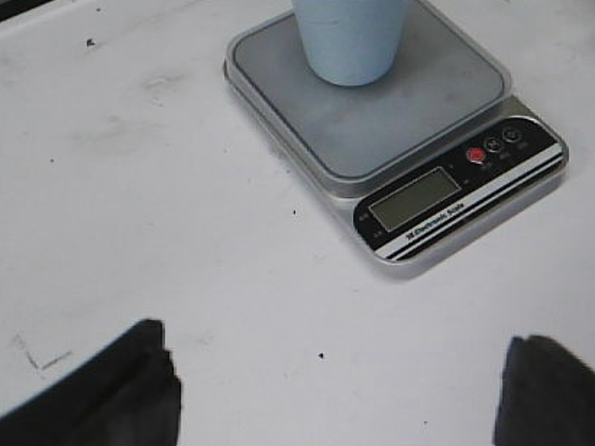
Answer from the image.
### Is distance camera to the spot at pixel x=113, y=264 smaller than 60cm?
yes

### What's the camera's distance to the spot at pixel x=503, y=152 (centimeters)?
approx. 43.0cm

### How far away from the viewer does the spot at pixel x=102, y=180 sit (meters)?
approx. 0.466m

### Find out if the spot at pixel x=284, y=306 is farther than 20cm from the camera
yes

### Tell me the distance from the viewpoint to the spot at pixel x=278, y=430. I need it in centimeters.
approx. 36.8cm

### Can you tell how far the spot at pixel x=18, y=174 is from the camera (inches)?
approx. 18.6in

